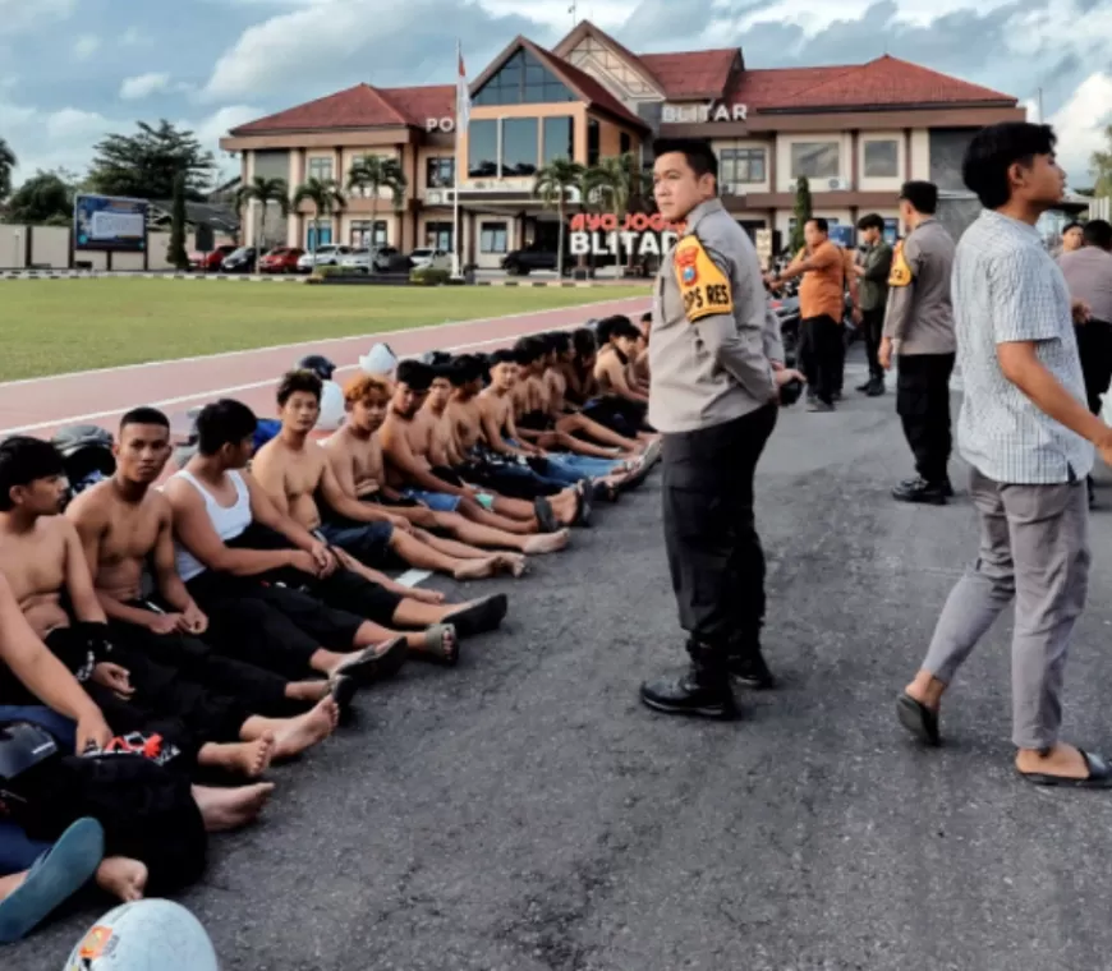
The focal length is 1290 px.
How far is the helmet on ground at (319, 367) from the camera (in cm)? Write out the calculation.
Opposite edges: (299, 360), (333, 377)
Physical size ≈ 23.1 cm
Size in pixels = √((333 - 299)² + (377 - 360)²) = 38 px
Depth = focal length × physical size / size in pixels = 1290 × 23.1 / 38 = 784.2 cm
